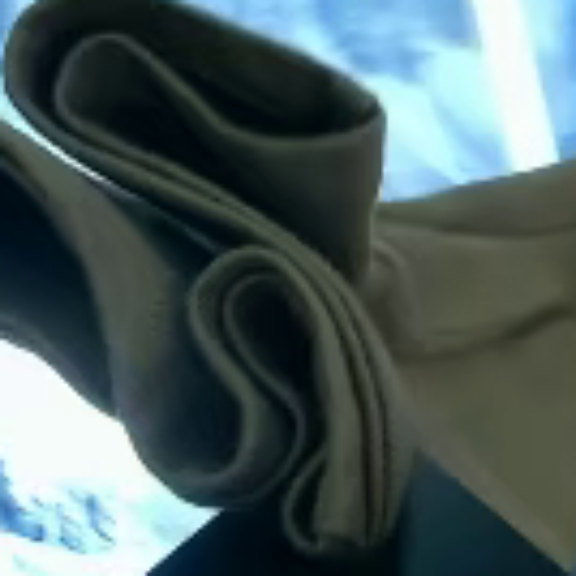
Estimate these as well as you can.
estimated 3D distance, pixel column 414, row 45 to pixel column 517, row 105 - 6 centimeters.
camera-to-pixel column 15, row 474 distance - 34 centimeters.
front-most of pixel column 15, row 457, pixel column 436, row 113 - Pixel column 15, row 457.
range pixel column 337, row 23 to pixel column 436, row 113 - 6 centimeters.
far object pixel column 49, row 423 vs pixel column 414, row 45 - Pixel column 414, row 45.
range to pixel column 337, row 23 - 43 centimeters.
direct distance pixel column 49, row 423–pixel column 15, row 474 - 2 centimeters.
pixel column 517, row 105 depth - 47 centimeters.
